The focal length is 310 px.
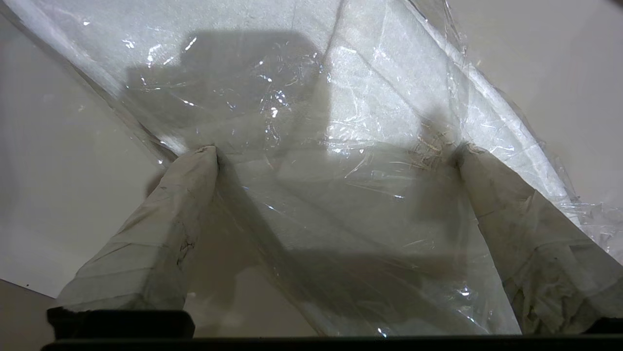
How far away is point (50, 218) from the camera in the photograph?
0.114m

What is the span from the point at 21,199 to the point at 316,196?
106 mm

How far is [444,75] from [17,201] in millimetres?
164

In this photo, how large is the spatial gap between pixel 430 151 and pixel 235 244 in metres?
0.089

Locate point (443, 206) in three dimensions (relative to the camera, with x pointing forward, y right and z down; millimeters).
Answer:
(126, 53, 12)

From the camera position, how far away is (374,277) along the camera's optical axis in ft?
0.426

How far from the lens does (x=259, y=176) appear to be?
0.121 meters

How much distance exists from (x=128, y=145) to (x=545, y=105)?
0.575 ft

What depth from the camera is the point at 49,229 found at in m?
0.114

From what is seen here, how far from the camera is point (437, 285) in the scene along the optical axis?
132 millimetres

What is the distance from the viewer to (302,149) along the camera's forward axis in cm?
12.1

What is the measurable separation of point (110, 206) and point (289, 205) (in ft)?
0.231

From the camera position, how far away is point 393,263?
129mm

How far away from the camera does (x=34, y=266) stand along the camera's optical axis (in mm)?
117

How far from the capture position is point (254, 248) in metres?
0.132

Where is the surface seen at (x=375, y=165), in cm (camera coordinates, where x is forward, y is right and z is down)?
(12.3, 2.5, -0.4)

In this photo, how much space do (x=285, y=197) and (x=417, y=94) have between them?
0.065 meters

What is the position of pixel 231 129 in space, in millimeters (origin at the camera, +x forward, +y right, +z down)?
(118, -31, -18)
